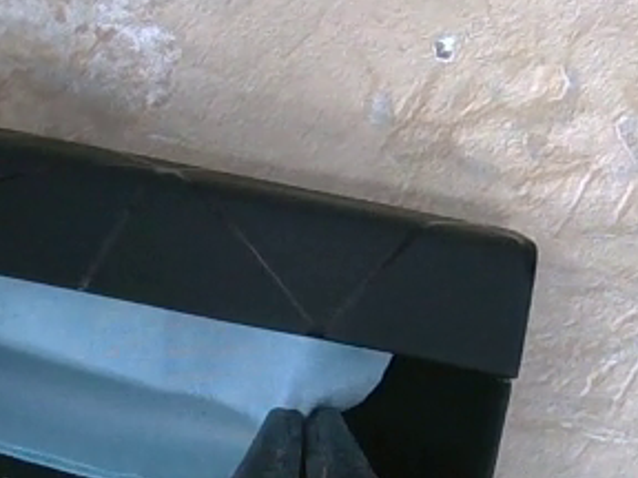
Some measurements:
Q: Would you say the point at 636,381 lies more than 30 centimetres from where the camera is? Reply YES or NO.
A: NO.
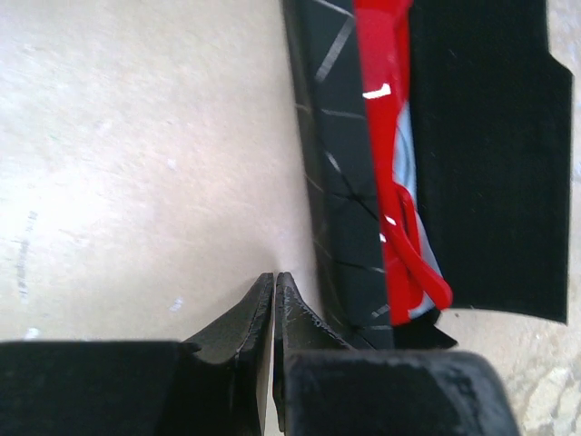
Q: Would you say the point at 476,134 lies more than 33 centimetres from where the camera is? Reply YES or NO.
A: NO.
